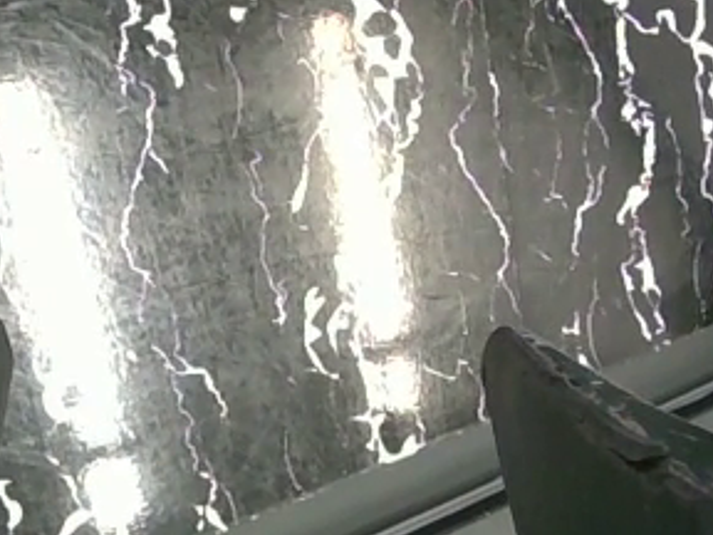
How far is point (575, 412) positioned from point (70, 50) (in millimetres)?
262

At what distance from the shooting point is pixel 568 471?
0.115 m

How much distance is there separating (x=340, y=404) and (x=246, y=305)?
0.063m

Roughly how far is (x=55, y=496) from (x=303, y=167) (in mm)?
155

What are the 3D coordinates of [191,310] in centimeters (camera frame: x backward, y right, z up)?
(-36.4, -6.3, -1.6)

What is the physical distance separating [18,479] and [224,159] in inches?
5.44

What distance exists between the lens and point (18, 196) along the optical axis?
0.323m

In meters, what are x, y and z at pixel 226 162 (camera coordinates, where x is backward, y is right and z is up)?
(-0.361, -0.049, 0.040)

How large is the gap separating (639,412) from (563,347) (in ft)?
1.187

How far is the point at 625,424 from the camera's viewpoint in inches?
4.12

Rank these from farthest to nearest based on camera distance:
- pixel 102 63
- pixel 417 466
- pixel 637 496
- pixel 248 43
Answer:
pixel 417 466 > pixel 248 43 > pixel 102 63 > pixel 637 496

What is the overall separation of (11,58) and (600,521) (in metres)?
0.271

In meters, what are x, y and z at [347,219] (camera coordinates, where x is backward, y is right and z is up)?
(-0.393, -0.004, 0.020)

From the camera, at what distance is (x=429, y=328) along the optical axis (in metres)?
0.422

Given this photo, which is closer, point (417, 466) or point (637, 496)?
point (637, 496)

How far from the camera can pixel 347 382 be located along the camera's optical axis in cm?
40.5

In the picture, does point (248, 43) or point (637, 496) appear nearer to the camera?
point (637, 496)

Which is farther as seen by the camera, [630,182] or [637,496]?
[630,182]

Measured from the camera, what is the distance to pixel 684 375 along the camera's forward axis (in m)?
0.511

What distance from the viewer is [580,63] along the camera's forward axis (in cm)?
44.4

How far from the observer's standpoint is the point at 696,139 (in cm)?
48.9

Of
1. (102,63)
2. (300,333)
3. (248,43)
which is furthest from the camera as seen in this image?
(300,333)

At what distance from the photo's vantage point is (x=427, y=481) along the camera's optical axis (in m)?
0.436
